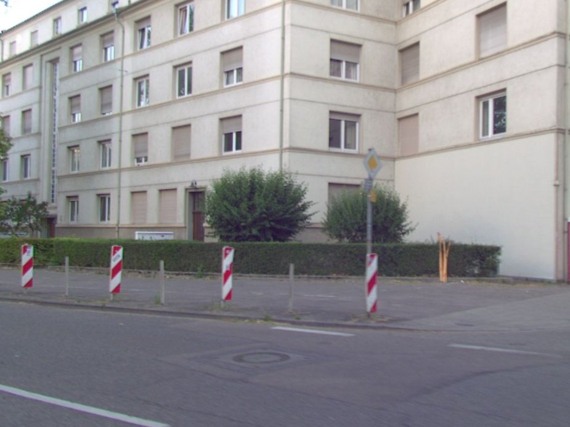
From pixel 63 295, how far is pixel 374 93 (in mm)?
16484

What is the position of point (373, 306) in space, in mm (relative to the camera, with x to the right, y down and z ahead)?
(1737, 1775, 11918)

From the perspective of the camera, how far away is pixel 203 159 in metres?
29.1

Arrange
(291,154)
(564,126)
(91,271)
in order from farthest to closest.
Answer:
(291,154), (91,271), (564,126)

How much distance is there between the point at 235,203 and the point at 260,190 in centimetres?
96

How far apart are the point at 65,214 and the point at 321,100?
20395mm

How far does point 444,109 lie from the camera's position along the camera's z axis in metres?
24.1

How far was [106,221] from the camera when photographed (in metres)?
35.7

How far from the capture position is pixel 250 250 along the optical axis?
18949 millimetres

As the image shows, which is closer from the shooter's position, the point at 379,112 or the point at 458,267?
the point at 458,267

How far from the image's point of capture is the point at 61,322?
10889 millimetres

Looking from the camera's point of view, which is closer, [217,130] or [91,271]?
[91,271]

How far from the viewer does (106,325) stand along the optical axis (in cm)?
1347

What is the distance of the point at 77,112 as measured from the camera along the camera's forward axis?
126 feet

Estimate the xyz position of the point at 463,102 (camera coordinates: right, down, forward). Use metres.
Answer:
(6.84, -4.14, 23.18)

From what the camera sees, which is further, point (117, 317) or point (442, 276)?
point (442, 276)

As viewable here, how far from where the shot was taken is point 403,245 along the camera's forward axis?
1807 centimetres

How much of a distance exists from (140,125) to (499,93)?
1906 centimetres

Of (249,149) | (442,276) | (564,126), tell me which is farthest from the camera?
(249,149)

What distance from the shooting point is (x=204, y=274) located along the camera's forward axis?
1980 centimetres

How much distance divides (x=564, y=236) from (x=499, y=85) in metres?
5.80

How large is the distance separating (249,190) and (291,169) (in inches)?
172

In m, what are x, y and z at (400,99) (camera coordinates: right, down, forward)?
(5.16, -4.87, 26.89)
